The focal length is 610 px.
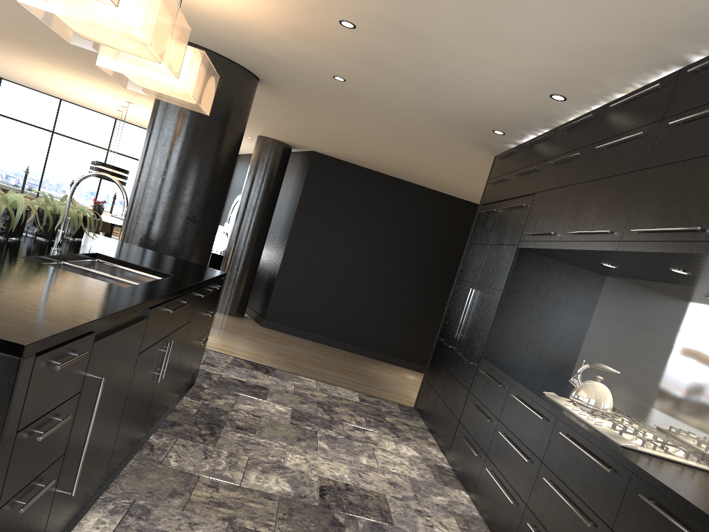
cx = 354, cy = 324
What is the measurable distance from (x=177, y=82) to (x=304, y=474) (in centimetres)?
230

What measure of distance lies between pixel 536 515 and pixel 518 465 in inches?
15.6

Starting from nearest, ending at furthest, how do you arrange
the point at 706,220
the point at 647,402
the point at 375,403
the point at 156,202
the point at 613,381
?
the point at 706,220, the point at 647,402, the point at 613,381, the point at 156,202, the point at 375,403

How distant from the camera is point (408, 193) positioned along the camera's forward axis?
362 inches

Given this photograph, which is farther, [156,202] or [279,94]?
[279,94]

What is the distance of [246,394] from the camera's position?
15.2 feet

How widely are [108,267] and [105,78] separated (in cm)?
617

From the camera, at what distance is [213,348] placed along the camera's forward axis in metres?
6.86

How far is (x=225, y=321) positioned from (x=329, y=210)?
2251 mm

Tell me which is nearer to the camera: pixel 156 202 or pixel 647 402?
pixel 647 402

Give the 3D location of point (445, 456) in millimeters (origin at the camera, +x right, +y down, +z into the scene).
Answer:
(686, 990, 4603)

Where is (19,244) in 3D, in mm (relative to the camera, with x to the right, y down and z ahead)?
(-1518, -365, 2772)

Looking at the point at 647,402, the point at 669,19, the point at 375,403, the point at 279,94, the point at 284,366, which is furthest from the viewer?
the point at 284,366

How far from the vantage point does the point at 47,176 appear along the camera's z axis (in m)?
12.9

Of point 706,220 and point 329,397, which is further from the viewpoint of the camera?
point 329,397

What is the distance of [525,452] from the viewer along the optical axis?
323 centimetres

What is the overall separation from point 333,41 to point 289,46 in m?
0.51

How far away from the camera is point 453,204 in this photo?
9.25 metres

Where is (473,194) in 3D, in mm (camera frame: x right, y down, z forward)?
(1652, -1812, 8505)

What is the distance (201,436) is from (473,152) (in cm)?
391

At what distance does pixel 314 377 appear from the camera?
693cm

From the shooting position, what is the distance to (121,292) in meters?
2.35

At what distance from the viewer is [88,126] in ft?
42.8
